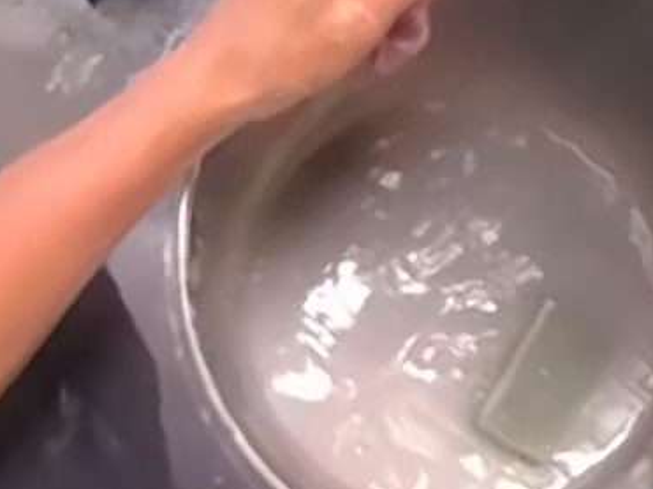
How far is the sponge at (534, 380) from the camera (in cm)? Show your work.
Opposite edges: (588, 317), (504, 448)
Physical span ≈ 9.7 cm
Span in pixels = √((588 − 504)² + (448 − 317)²) = 156 px
Focal length ≈ 1210 px
Depth = focal length × physical span / span in pixels = 1210 × 9.7 / 156 = 75.2 cm
